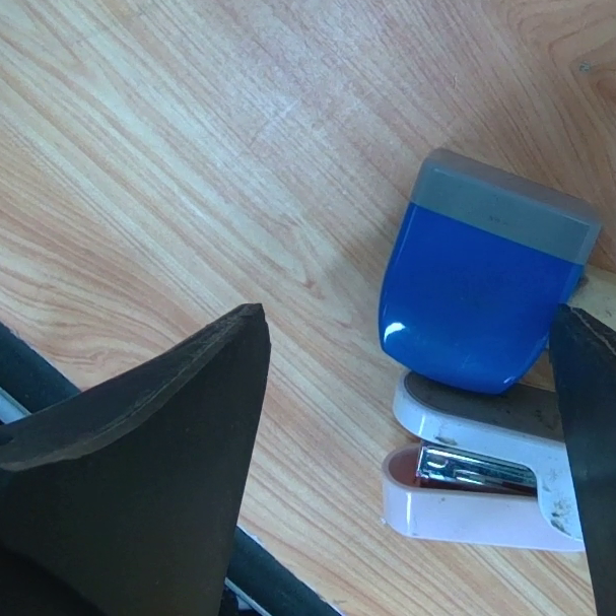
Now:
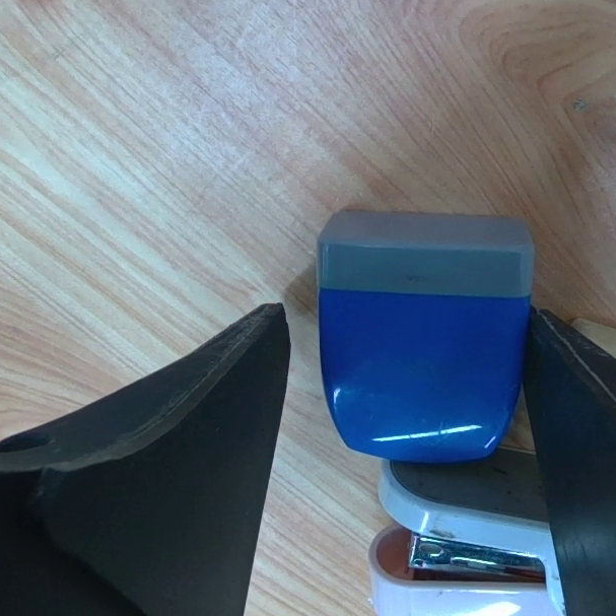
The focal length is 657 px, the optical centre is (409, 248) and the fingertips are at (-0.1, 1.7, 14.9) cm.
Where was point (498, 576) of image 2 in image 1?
[495, 488]
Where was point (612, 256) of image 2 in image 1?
[611, 206]
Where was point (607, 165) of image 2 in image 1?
[608, 123]
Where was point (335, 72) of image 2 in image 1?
[373, 33]
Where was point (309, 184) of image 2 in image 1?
[346, 131]
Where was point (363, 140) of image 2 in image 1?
[395, 93]
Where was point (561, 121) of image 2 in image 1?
[568, 81]
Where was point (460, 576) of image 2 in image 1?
[461, 487]
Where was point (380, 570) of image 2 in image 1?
[390, 478]
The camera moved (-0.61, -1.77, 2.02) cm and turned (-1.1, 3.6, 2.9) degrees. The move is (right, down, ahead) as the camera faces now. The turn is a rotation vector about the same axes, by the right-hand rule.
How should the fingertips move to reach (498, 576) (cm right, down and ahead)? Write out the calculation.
Match in image 1: (495, 488)
Lens distortion: small
Without the rotation = (495, 488) rotated by (1.1, -3.6, -2.9) degrees = (464, 469)
Parallax in y = 469 - 576 = -107 px
Pixels from centre = 469 - 248 = 221 px
Depth = (focal length * move down - pixels from centre * move ahead) / parallax = (657 * (-1.77) - 221 * 2.02) / (-107) = (-1162.89 - 446.42) / (-107) = -1609.31 / (-107) = 15.0 cm
Right of the camera = (x - centre x) * depth / focal length = (498 - 409) * 15.0 / 657 = 2.0 cm
Down from the camera = (y - centre y) * depth / focal length = (576 - 248) * 15.0 / 657 = 7.5 cm
Offset = (right, down, depth) - fingertips = (2.0, 7.5, 15.0) - (-0.1, 1.7, 14.9) = (2.1, 5.8, 0.1) cm
Between the fingers? no
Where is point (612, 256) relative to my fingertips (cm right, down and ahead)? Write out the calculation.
Match in image 1: (611, 206)
Lens distortion: small
Without the rotation = (611, 206) rotated by (1.1, -3.6, -2.9) degrees = (564, 185)
Parallax in y = 185 - 256 = -71 px
Pixels from centre = 185 - 248 = -63 px
Depth = (focal length * move down - pixels from centre * move ahead) / parallax = (657 * (-1.77) - (-63) * 2.02) / (-71) = (-1162.89 - (-127.26)) / (-71) = -1035.63 / (-71) = 14.6 cm
Right of the camera = (x - centre x) * depth / focal length = (612 - 409) * 14.6 / 657 = 4.5 cm
Down from the camera = (y - centre y) * depth / focal length = (256 - 248) * 14.6 / 657 = 0.2 cm
Offset = (right, down, depth) - fingertips = (4.5, 0.2, 14.6) - (-0.1, 1.7, 14.9) = (4.6, -1.5, -0.3) cm
Between the fingers? maybe
